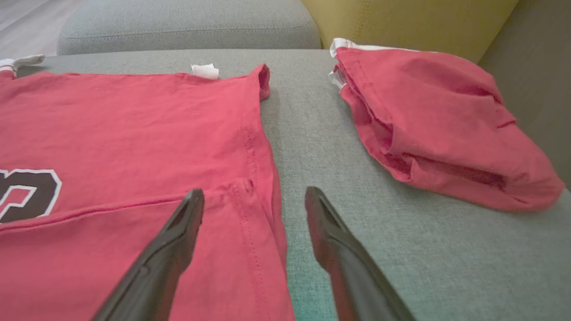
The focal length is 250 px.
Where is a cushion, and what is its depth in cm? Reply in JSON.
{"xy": [151, 11], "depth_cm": 48.4}
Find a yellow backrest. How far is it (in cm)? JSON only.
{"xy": [423, 11], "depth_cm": 41.6}
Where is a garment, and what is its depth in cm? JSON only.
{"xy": [81, 149], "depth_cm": 18.4}
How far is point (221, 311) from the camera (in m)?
0.119
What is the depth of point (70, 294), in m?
0.122
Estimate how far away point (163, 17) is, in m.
0.477
